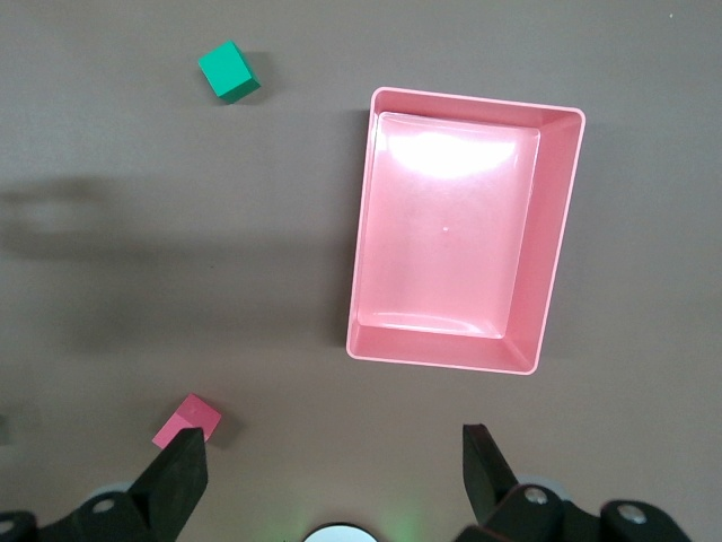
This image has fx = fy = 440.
Point <75, 325> has a depth from the camera of 25.9 inches.
Relative to the camera, point <137, 130> sits at a depth of 23.3 inches.
In the depth comparison of point <526, 254> and point <49, 519>, the closer one is point <526, 254>.
Checking point <565, 181> against point <342, 258>, the farther from the camera turns out to be point <342, 258>.
